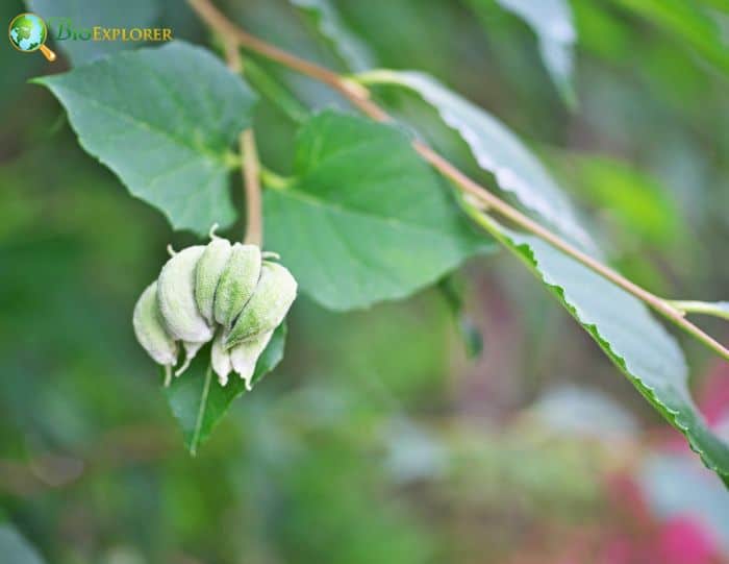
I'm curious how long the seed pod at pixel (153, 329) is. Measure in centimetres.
2.3 centimetres
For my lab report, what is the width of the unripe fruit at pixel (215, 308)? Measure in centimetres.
4.2 centimetres
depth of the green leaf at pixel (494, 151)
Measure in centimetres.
42.3 centimetres
